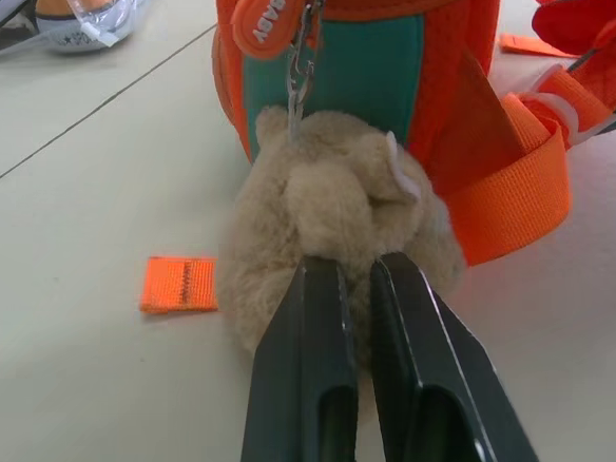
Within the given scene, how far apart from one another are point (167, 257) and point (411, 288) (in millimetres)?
116

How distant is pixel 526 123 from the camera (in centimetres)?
13.6

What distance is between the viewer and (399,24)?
0.333 feet

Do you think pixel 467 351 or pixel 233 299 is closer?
pixel 467 351

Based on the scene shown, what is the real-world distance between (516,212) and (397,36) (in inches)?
2.71

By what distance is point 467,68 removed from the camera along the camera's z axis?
116mm

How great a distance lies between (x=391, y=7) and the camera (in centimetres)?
9.9

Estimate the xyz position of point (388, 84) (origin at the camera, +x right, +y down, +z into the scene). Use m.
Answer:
(0.022, -0.039, 0.112)

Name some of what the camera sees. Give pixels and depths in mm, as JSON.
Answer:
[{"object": "tan plush toy", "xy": [334, 195], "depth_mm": 90}]

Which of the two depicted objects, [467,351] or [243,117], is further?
[243,117]

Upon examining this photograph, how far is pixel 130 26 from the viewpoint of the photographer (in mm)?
323

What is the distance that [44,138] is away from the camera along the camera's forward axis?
0.785 ft

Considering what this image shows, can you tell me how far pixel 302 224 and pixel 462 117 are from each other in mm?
68

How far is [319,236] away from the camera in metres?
0.087

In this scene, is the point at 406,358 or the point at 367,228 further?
the point at 367,228

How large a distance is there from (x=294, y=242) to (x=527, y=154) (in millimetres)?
87

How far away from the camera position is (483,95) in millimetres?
122

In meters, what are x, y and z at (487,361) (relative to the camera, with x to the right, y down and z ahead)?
(0.027, 0.020, 0.064)
